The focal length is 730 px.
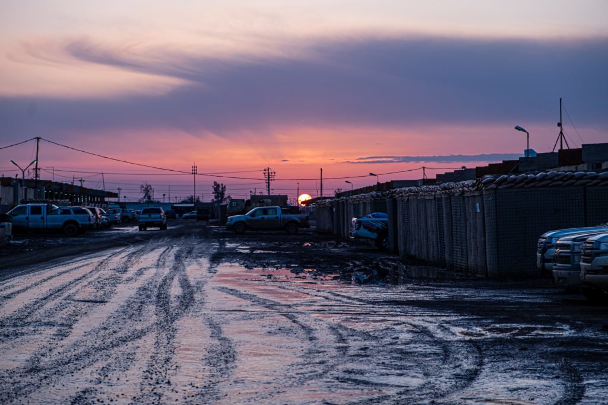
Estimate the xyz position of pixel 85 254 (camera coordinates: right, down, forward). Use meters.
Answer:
(-8.38, 2.01, 28.11)

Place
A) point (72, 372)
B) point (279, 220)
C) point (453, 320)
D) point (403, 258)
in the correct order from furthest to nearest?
point (279, 220) → point (403, 258) → point (453, 320) → point (72, 372)

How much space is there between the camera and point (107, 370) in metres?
7.38

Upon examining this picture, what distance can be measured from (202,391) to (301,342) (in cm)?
260

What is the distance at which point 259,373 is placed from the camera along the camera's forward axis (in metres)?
7.26

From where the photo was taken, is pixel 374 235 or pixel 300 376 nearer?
pixel 300 376

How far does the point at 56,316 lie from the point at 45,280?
674 centimetres

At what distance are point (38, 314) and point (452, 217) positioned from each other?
44.9ft

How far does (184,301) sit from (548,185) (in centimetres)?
1009

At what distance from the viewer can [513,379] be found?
6.95 m

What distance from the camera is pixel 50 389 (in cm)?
657

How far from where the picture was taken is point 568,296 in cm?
1411

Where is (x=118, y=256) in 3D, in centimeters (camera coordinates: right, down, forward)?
(-679, 198, 2677)

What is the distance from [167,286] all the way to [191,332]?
20.8 ft

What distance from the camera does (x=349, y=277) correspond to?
19078mm

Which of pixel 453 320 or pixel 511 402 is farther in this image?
pixel 453 320

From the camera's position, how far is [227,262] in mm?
24062

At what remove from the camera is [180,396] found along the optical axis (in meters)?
6.33

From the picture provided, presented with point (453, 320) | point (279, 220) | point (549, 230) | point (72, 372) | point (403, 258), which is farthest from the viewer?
point (279, 220)

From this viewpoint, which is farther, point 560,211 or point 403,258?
point 403,258

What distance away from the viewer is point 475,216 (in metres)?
19.6

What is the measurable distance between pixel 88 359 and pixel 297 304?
5.44 meters

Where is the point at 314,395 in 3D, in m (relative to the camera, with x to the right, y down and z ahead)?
(0.10, 1.68, 6.37)
